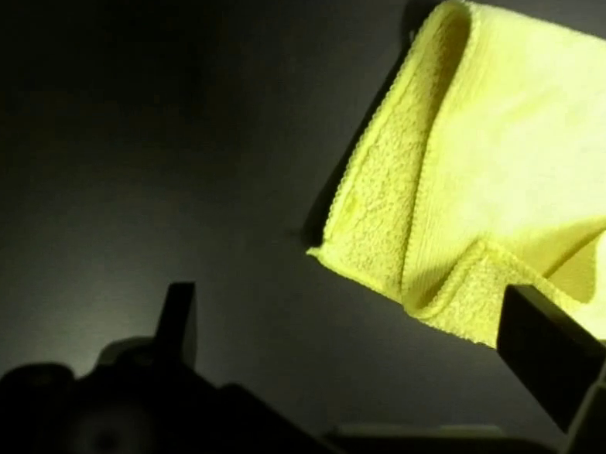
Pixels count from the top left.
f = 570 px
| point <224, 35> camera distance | 210 millimeters |
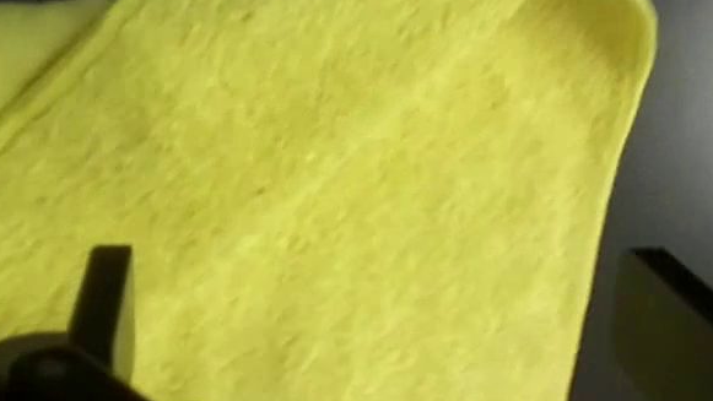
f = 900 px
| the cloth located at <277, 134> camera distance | 241 millimeters |
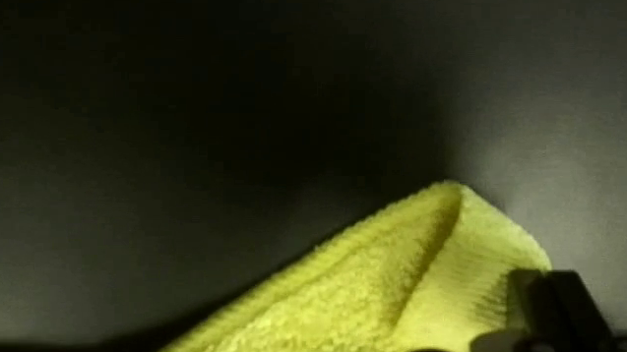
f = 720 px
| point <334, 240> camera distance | 184 millimeters |
